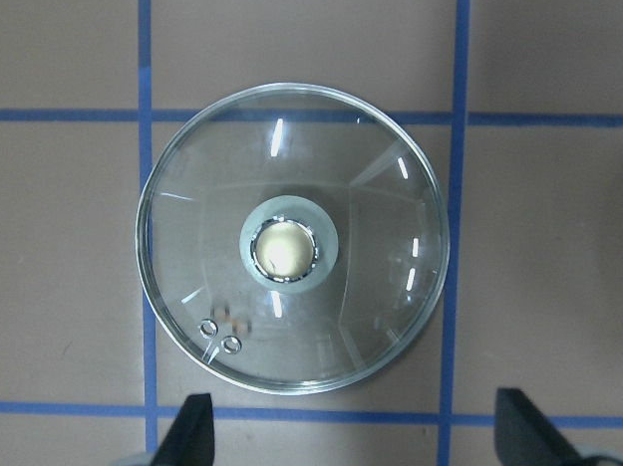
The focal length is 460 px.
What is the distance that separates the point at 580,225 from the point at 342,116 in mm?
200

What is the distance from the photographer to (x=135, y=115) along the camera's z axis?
13.89 inches

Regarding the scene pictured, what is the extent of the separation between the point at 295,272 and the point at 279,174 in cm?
7.4

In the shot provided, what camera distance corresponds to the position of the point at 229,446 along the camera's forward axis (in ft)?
1.21

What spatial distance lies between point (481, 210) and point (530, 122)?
2.90 inches

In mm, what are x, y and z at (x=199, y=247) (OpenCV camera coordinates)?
(-84, 11, 347)

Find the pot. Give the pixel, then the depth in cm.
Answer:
(192, 174), 34.3 cm

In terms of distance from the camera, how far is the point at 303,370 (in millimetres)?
353

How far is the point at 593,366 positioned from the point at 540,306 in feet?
0.22

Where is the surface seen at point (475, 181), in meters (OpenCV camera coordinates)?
(0.123, -0.038, 0.345)

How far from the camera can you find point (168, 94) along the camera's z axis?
348 mm

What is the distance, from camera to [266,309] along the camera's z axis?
349mm

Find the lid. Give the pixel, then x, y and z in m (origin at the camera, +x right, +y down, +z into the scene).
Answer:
[322,335], at (0.008, 0.078, 0.353)

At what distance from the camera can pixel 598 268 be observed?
0.35m

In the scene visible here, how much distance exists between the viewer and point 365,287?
353 millimetres

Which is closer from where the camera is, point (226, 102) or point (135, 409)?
point (226, 102)

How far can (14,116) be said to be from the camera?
35.4 cm
